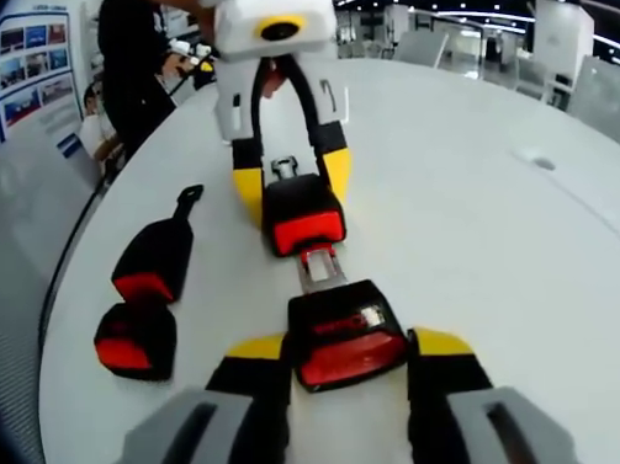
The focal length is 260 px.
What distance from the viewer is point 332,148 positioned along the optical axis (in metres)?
0.18

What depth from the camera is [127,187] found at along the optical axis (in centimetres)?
31.6

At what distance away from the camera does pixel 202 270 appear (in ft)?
0.58

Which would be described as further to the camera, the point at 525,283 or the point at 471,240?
the point at 471,240

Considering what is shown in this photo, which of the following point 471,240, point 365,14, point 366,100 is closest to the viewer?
point 471,240

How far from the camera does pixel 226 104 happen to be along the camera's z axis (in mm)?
160

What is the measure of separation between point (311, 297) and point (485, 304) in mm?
102

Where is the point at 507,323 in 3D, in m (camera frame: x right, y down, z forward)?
(0.111, 0.055, 0.111)

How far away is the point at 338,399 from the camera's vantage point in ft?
0.34

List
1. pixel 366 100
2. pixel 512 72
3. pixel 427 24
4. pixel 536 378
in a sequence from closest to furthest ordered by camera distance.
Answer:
pixel 536 378
pixel 366 100
pixel 512 72
pixel 427 24

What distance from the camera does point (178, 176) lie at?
304 millimetres

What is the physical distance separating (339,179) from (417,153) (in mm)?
142

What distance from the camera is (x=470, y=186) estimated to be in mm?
213

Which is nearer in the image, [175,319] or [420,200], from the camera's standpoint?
[175,319]

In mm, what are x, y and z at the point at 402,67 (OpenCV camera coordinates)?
(403, -755, 960)

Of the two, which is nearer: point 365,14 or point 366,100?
point 366,100

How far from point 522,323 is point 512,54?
241.81 inches

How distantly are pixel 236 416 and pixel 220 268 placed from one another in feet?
0.43

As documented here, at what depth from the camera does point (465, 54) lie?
385.9cm

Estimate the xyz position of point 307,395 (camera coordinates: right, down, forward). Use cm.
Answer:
(-0.3, 7.8, 10.7)

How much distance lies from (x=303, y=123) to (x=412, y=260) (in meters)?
0.31

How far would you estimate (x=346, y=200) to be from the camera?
0.22 m

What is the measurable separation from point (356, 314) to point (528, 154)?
0.35 metres
